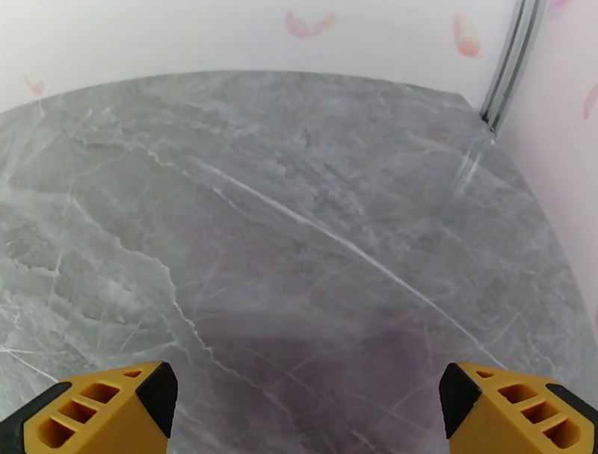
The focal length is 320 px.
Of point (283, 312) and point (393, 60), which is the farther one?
point (393, 60)

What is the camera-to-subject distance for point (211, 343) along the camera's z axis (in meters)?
0.161

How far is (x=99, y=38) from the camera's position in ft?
1.019

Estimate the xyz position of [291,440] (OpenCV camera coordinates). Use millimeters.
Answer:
(-8, 106, 130)

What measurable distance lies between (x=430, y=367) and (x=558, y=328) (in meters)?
0.128

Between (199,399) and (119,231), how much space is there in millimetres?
136

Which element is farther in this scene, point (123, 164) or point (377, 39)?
point (377, 39)

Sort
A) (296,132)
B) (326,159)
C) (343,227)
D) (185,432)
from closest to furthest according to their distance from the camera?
(185,432), (343,227), (326,159), (296,132)

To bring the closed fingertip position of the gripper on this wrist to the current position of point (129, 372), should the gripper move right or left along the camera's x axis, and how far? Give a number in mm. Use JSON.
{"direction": "left", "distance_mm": 56}

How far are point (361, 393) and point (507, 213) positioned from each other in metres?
0.215

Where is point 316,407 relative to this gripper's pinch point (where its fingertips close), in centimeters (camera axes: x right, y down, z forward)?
(0.3, 4.3, 5.4)

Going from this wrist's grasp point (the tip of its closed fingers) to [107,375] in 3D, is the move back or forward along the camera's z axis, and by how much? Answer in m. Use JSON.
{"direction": "back", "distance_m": 0.020}

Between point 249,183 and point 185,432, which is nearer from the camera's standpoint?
point 185,432

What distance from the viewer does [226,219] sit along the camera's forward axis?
0.715ft

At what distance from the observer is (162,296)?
0.175 metres

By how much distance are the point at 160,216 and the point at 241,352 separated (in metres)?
0.118

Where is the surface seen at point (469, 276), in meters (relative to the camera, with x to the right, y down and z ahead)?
(0.117, 0.035, 0.204)

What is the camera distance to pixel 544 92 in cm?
29.4

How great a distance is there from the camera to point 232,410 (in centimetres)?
13.8

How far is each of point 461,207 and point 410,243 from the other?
0.240 feet

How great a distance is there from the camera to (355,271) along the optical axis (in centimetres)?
20.0

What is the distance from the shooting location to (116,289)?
17.3cm

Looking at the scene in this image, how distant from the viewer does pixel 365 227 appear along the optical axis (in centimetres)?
22.5

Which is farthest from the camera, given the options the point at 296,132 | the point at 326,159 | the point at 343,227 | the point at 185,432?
the point at 296,132

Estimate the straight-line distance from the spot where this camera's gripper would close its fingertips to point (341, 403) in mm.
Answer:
72

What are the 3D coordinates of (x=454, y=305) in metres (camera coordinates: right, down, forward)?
(0.097, 0.051, 0.188)

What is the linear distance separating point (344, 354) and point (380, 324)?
0.095 ft
